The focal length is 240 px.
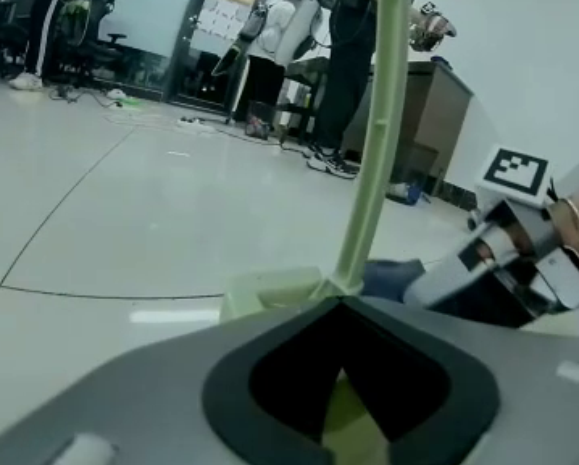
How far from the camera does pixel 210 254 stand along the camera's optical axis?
1.101ft

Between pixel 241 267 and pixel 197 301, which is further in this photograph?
pixel 241 267

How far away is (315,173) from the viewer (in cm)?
104.3

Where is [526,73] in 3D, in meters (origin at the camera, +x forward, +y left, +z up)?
(0.786, -1.335, 0.852)

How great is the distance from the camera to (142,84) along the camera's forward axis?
2549 mm

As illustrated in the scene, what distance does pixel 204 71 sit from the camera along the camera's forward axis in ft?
8.933

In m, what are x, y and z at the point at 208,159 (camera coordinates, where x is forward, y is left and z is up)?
(0.790, 0.277, 0.238)

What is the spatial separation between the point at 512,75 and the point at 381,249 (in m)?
1.488

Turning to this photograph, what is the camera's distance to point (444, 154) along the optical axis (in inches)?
48.95

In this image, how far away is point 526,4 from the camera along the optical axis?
2.052 ft

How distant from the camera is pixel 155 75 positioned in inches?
99.97

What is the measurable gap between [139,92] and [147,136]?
253.8 centimetres

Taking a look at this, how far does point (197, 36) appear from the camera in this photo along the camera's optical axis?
96.10 inches

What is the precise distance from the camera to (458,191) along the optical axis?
50.44 inches

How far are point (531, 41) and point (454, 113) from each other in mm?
702

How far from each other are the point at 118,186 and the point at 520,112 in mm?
1762

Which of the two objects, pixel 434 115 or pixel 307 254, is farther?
pixel 434 115

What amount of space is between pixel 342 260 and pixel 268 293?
1.77 inches

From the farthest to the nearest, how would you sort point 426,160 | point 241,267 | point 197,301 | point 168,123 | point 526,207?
point 168,123
point 426,160
point 241,267
point 197,301
point 526,207

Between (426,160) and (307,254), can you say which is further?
(426,160)

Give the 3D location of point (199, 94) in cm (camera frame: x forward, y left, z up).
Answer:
(286.7, 126.4, 176.7)

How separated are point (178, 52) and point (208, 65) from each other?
429 millimetres

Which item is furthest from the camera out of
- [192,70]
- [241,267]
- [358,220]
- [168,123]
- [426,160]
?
[192,70]
